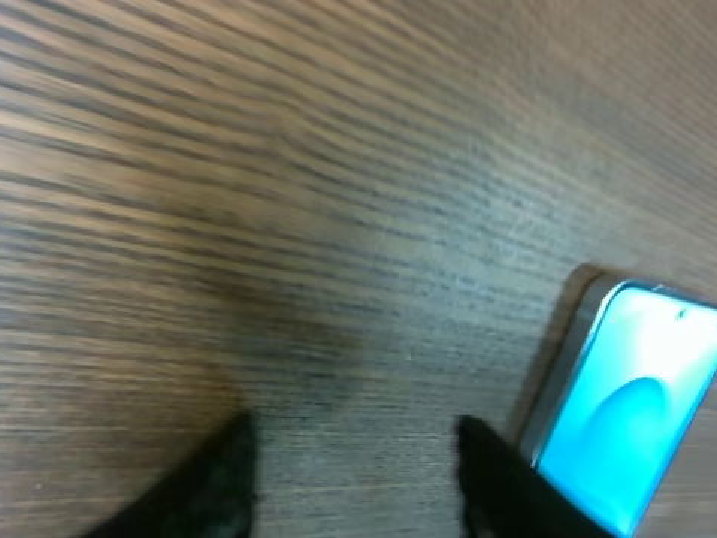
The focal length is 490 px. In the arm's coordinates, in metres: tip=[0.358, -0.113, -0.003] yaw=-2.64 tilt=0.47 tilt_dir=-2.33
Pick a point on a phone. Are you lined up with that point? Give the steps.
Phone: pixel (650, 336)
Spot straight below the gripper: (336, 410)
Gap right in the picture ≈ 0.092 m
Gap up in the picture ≈ 0.002 m
Picture right, in the arm's axes = (cos(yaw), sin(yaw)) = (cos(-2.64), sin(-2.64)) = (-0.877, -0.481)
Picture up, in the arm's axes = (-sin(yaw), cos(yaw)) = (0.481, -0.877)
Move = gap right × picture right + gap up × picture up = 0.092 × (-0.877, -0.481) + 0.002 × (0.481, -0.877) = (-0.080, -0.046) m
Goal = tip + move = (0.358, -0.113) + (-0.080, -0.046) = (0.278, -0.159) m
Distance to move = √((-0.080)² + (-0.046)²) = 0.092 m
Lined up (within 0.02 m)? 0.092 ≥ 0.02, so no
